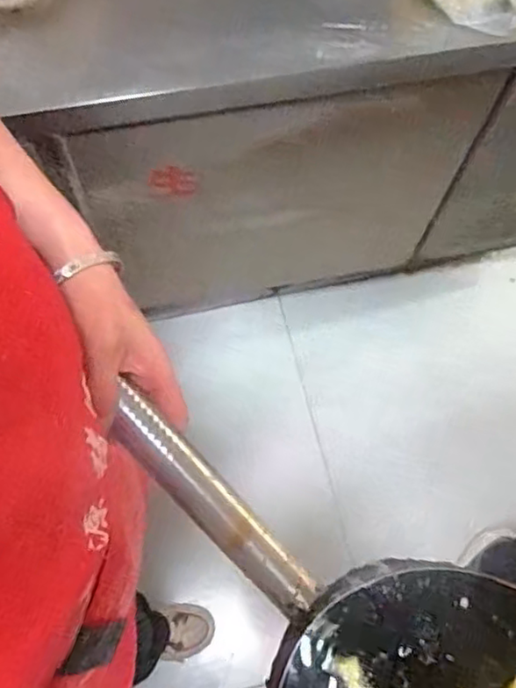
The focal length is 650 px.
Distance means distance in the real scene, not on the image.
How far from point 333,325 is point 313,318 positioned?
2.06 inches

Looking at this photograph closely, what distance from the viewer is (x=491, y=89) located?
93.9cm

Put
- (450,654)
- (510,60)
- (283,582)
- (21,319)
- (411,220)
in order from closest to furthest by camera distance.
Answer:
1. (21,319)
2. (283,582)
3. (450,654)
4. (510,60)
5. (411,220)

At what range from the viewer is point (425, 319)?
5.289 feet

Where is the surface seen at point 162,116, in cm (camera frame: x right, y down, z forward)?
(-12.1, -28.5, 81.3)

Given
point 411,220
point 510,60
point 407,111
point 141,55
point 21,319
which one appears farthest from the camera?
point 411,220

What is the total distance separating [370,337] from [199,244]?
603 mm

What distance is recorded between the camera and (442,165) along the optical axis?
111.0cm

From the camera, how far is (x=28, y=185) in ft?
1.237

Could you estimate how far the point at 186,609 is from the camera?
1255 millimetres

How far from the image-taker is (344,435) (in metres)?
1.473

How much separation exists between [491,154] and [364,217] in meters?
0.235

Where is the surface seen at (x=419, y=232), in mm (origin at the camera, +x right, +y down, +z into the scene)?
(310, -216, 1281)

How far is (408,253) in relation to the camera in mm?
1347

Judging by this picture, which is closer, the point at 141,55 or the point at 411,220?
the point at 141,55

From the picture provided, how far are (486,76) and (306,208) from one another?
349 mm

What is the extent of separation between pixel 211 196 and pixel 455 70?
1.264 ft

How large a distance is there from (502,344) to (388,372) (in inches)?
11.49

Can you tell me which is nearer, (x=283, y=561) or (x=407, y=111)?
(x=283, y=561)

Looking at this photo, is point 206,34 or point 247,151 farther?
point 247,151

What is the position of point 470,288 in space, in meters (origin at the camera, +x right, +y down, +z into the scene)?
(0.519, -0.136, 1.632)

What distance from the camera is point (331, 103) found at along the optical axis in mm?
874

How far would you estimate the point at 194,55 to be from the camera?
0.798 meters
